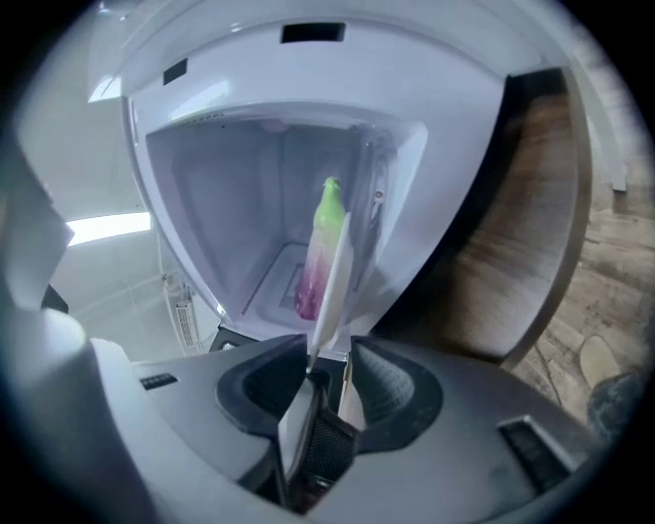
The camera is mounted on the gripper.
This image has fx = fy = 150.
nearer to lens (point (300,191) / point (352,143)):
Point (352,143).
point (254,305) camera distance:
26.1 cm.
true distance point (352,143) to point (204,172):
24.7 cm.
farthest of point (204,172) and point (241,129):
Point (241,129).
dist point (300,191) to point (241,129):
18.5 cm.
